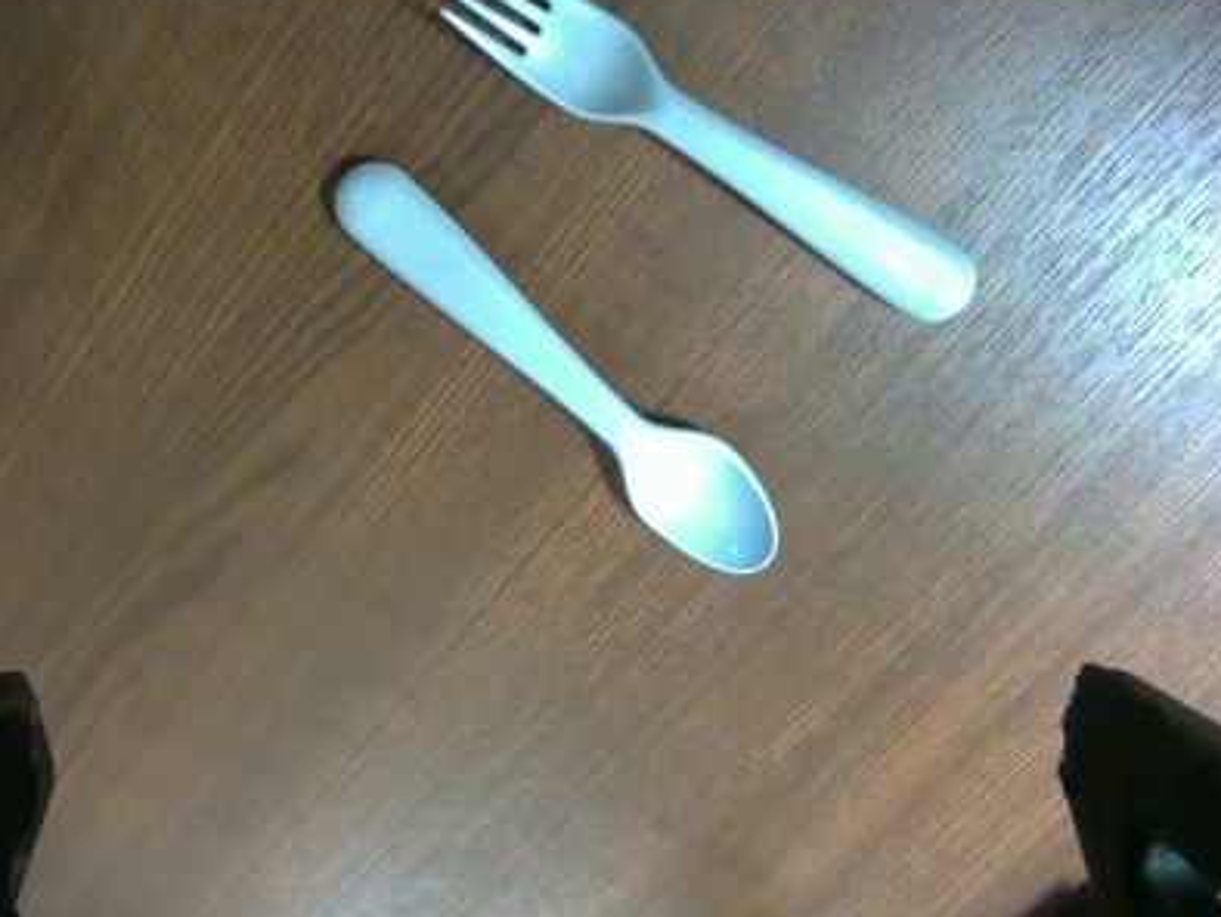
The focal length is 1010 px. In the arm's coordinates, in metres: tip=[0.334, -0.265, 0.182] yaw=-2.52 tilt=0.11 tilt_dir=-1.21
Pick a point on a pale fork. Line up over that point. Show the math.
Pale fork: pixel (571, 51)
Where the gripper would land: (515, 266)
Offset right in the image: about 0.014 m
Offset up in the image: about 0.056 m
Image right, in the arm's axes = (cos(yaw), sin(yaw)) = (cos(-2.52), sin(-2.52)) = (-0.813, -0.582)
Image up, in the arm's axes = (-sin(yaw), cos(yaw)) = (0.582, -0.813)
Move = offset right * image right + offset up * image up = 0.014 * (-0.813, -0.582) + 0.056 * (0.582, -0.813) = (0.021, -0.054) m
New position = tip + move = (0.334, -0.265) + (0.021, -0.054) = (0.355, -0.319) m
Distance to move = sqrt(0.021^2 + (-0.054)^2) = 0.058 m
Lined up to begin with (within 0.02 m)? 0.058 >= 0.02, so no
